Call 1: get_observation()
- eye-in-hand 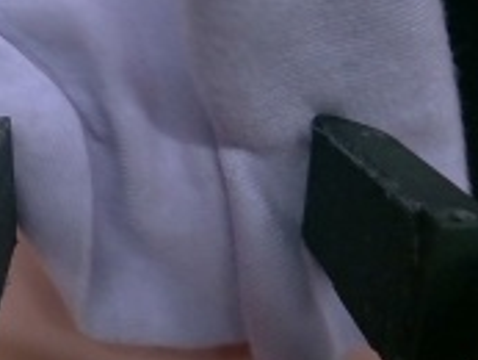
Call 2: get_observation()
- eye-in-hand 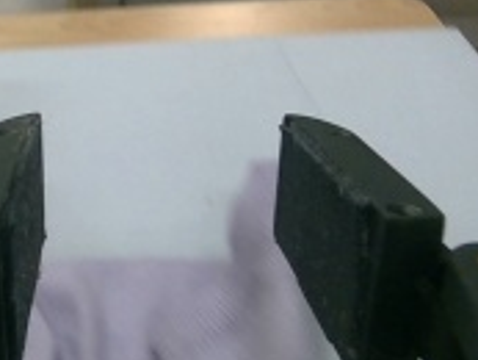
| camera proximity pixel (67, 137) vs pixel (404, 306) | pixel (404, 306) |
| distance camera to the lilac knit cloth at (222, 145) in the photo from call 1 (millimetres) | 105 |
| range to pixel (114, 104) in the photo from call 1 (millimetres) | 96 |
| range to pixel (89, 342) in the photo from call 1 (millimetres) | 123 |
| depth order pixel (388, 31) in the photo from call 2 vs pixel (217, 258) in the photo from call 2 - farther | pixel (388, 31) in the photo from call 2 |
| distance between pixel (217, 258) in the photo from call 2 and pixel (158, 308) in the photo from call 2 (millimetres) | 27 |
